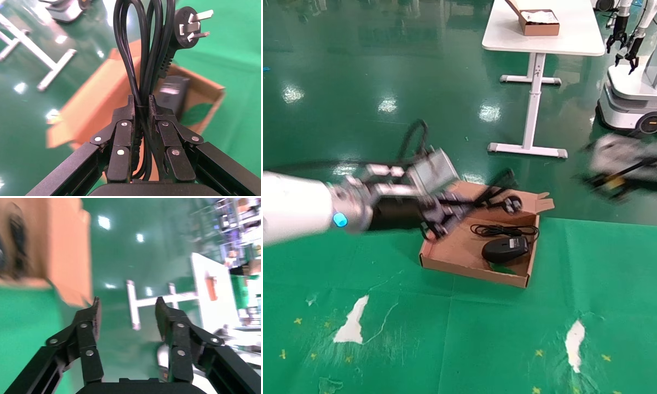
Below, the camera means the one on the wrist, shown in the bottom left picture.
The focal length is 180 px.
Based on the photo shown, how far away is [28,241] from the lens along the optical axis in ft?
1.172

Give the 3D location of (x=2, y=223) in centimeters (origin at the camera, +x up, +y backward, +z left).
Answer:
(13.9, -32.2, 24.7)

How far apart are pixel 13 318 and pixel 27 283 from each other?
7.3 cm

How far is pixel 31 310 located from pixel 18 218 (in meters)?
0.193

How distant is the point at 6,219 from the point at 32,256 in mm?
81

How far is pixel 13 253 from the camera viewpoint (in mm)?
326

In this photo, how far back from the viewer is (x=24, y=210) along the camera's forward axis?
1.194 ft

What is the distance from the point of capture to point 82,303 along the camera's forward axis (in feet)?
1.424

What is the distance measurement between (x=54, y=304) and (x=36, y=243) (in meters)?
0.137

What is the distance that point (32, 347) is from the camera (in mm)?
331

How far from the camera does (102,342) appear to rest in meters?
0.472

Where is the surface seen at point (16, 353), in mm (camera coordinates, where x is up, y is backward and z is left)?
(-104, -308, 209)

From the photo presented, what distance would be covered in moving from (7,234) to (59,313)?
187 millimetres

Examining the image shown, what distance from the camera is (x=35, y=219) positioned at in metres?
0.380

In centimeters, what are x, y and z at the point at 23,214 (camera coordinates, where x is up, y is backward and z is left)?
(17.3, -36.0, 22.6)

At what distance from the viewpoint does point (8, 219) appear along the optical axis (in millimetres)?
334

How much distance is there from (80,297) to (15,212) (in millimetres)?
224

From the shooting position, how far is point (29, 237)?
14.22 inches
